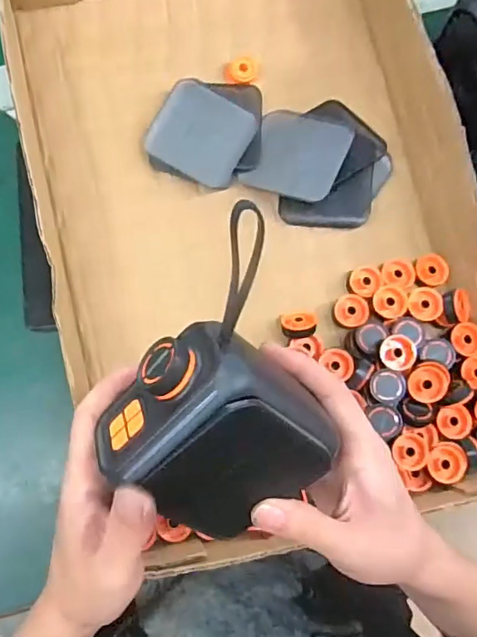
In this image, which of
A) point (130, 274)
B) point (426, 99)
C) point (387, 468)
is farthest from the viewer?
point (426, 99)

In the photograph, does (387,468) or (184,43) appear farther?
(184,43)

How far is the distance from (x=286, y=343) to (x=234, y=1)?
0.992ft

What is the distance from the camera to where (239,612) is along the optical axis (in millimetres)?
365

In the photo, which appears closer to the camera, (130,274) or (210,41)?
(130,274)

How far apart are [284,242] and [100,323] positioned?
16.4 cm

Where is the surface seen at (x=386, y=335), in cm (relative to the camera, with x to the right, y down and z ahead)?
(10.7, 1.6, 40.7)

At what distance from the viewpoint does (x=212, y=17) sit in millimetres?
473

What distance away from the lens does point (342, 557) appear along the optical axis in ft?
0.825

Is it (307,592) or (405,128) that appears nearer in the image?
(307,592)

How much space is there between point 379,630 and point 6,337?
0.347 m

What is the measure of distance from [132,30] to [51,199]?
0.163 m

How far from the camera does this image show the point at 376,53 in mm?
485

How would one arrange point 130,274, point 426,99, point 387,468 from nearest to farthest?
point 387,468
point 130,274
point 426,99

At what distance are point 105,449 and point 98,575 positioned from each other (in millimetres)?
58

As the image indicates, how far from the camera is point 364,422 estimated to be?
26.9cm

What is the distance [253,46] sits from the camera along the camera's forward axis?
18.69 inches

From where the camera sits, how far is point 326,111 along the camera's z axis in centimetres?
45.7

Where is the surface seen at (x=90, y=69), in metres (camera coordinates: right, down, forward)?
(-0.125, -0.202, 0.432)

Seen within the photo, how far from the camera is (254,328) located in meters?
0.416

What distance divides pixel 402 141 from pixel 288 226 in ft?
0.398

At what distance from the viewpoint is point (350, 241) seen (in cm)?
44.3

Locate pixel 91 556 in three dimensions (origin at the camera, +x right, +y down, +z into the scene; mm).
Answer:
(-68, 111, 218)
